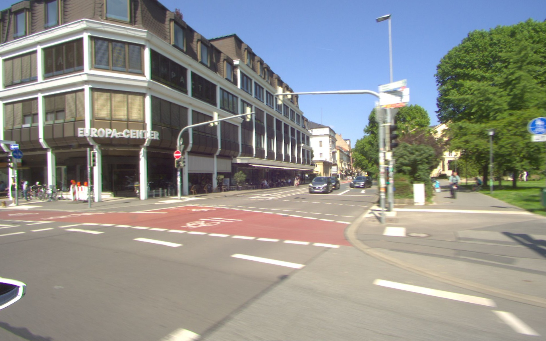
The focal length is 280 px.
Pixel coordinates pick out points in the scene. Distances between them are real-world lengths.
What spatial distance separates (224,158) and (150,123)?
37.4ft

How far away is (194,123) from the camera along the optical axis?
81.9 feet

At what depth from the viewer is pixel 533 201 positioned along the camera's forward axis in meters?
14.1

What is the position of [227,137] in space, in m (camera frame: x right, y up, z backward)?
(-4.97, 4.00, -30.38)

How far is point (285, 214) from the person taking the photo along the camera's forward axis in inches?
455

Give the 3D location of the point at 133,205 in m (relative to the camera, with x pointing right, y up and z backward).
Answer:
(-8.44, -1.74, -16.80)

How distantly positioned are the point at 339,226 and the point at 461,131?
2391 centimetres

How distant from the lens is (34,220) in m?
10.5

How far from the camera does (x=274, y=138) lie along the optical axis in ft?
145

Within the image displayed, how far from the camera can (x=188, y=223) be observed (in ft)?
30.3

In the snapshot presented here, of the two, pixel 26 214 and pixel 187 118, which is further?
pixel 187 118

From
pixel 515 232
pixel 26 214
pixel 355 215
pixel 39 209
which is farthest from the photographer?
pixel 39 209

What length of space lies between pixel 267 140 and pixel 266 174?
4892mm

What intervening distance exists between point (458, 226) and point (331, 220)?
155 inches

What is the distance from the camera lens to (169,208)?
46.9ft

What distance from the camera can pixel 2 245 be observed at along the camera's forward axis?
6.14 meters

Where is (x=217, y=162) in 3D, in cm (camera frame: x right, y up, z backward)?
(-586, 131, -2905)

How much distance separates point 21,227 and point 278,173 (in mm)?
40279

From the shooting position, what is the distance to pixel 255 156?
3696 centimetres

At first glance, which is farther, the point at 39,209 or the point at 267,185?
the point at 267,185

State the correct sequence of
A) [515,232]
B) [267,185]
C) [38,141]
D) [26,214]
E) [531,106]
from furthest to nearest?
1. [267,185]
2. [531,106]
3. [38,141]
4. [26,214]
5. [515,232]

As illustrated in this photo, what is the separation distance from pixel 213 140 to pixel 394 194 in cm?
1837

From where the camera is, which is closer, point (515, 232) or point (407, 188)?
point (515, 232)
